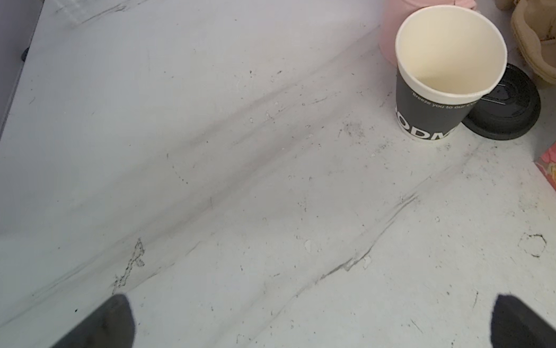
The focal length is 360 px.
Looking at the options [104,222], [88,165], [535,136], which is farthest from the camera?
[88,165]

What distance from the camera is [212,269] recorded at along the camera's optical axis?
0.360 metres

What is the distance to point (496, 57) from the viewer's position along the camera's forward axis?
264 millimetres

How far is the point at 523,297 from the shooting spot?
30.2cm

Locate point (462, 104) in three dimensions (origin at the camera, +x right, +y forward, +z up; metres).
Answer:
(0.147, 0.265, 0.051)

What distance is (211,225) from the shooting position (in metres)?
0.375

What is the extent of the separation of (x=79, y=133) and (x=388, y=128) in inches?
13.86

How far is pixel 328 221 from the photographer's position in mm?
354

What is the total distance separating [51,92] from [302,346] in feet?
1.325

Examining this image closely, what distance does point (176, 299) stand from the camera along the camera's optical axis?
35.8 centimetres

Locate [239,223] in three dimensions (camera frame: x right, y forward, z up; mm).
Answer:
(-35, 370, -43)

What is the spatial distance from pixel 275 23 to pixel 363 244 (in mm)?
278

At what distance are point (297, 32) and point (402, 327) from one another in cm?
32.1

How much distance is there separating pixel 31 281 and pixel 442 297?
38.4 cm

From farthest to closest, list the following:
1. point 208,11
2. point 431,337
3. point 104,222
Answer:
point 208,11, point 104,222, point 431,337

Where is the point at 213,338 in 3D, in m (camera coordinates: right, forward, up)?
(-0.052, 0.341, -0.129)

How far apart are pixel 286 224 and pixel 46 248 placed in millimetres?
240

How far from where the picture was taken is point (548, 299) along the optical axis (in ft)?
0.979

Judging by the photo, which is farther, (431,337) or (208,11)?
(208,11)

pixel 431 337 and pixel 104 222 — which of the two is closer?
pixel 431 337

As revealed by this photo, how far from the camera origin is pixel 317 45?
42.3cm

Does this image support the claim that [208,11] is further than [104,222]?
Yes

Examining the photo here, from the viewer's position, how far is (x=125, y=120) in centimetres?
43.4
